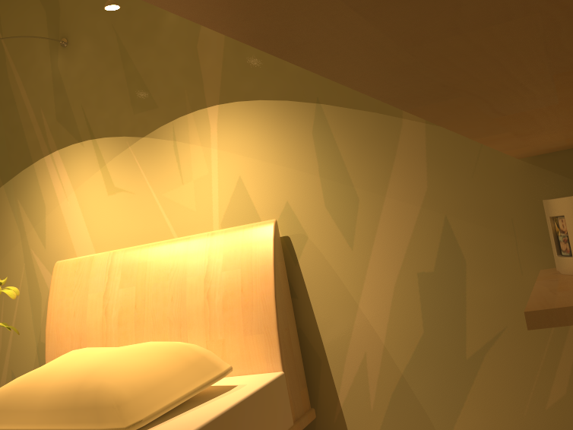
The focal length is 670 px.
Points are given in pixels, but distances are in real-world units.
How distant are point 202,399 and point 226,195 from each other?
2.65ft

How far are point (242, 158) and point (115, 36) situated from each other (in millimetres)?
760

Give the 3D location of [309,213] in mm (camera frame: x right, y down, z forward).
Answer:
(84, -7, 2433)

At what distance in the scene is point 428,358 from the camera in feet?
7.49

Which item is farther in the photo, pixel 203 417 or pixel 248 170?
pixel 248 170

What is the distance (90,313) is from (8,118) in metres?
0.98

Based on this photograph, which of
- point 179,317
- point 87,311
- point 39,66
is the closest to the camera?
point 179,317

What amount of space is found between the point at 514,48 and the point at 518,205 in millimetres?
1747

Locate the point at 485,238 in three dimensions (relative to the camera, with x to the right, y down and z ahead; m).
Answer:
(0.65, 0.08, 2.19)

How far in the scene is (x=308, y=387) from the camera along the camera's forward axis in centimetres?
246

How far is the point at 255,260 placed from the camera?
2392 mm

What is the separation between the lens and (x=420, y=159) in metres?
2.26

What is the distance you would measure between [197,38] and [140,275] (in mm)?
935

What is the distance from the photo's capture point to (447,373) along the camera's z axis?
7.42 feet

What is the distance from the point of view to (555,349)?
2122 mm

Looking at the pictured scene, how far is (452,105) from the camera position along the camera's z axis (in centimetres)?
73

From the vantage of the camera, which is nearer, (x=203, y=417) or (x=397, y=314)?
(x=203, y=417)

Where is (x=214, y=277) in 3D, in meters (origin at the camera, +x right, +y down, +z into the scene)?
(-0.26, 0.23, 2.44)

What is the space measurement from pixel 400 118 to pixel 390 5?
198cm

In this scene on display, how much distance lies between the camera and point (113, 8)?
2144 millimetres

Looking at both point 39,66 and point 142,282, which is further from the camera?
point 39,66

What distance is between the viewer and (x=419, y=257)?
2.28m

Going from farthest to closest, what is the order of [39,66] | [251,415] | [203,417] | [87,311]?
[39,66]
[87,311]
[251,415]
[203,417]
